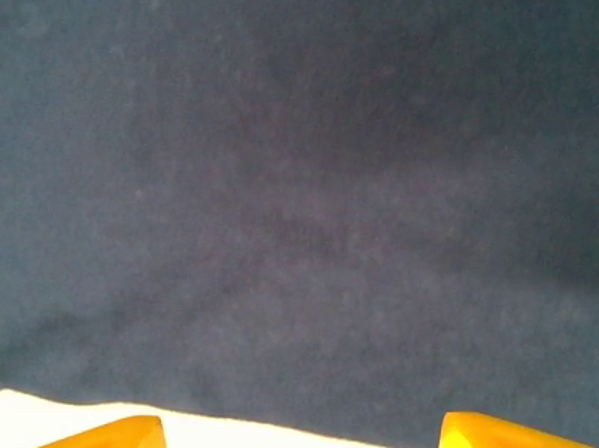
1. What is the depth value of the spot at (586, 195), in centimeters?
Maybe 10.4 centimeters.
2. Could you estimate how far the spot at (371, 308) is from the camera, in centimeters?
Estimated at 12.9 centimeters.
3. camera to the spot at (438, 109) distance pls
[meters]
About 0.108 meters.
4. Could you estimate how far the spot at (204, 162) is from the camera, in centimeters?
About 13.0 centimeters from the camera.
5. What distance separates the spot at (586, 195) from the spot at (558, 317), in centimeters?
About 2.6 centimeters apart.
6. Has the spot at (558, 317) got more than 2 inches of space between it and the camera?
Yes.
